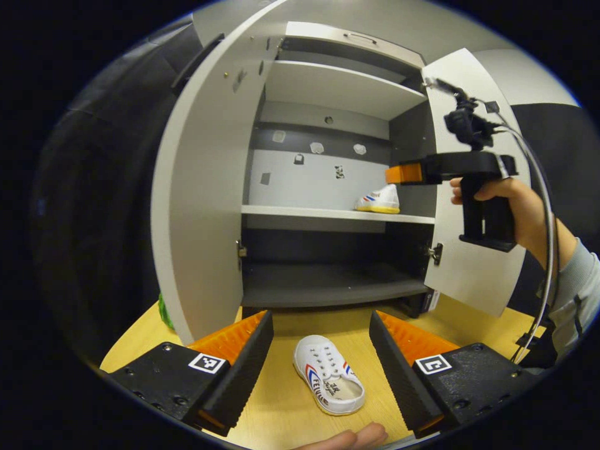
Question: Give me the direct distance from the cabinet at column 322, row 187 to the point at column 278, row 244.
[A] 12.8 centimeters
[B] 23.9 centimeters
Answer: [B] 23.9 centimeters

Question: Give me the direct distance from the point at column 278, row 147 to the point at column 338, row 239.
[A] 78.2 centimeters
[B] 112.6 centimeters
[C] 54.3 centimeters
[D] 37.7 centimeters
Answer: [D] 37.7 centimeters

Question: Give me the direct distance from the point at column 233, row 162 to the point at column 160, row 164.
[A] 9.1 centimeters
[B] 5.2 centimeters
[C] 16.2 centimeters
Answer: [C] 16.2 centimeters

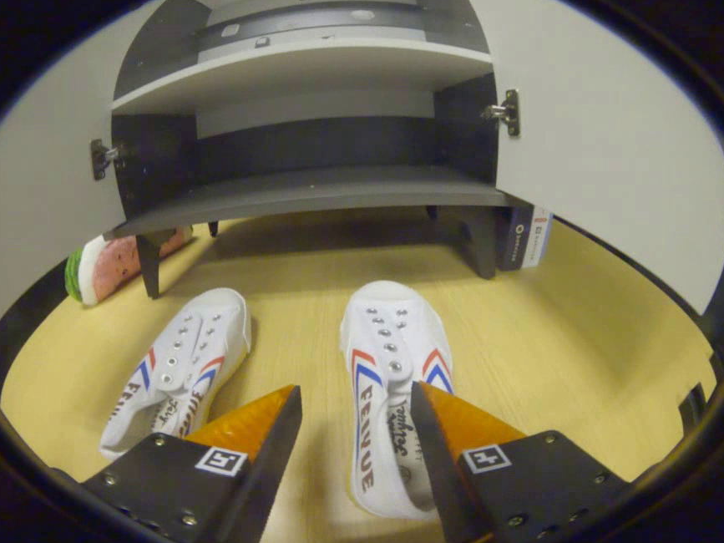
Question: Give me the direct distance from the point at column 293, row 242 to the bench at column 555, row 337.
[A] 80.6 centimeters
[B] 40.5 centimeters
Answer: [B] 40.5 centimeters

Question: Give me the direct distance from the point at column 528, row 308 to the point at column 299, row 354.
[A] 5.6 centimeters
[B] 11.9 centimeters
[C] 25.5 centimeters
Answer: [C] 25.5 centimeters

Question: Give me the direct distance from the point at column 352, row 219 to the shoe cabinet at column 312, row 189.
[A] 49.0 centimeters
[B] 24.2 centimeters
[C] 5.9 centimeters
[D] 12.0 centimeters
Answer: [B] 24.2 centimeters

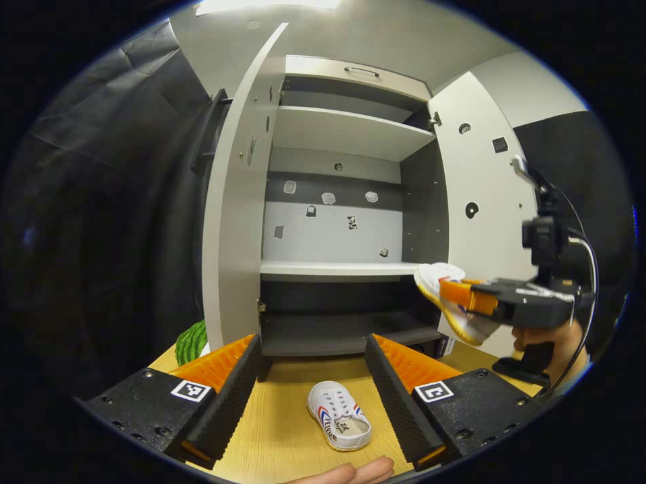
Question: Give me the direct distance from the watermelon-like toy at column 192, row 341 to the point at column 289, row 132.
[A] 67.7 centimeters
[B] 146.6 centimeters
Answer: [A] 67.7 centimeters

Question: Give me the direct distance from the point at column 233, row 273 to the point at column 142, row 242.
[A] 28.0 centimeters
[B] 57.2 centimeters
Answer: [B] 57.2 centimeters

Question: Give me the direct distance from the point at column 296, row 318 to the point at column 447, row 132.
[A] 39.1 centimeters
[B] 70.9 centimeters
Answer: [B] 70.9 centimeters

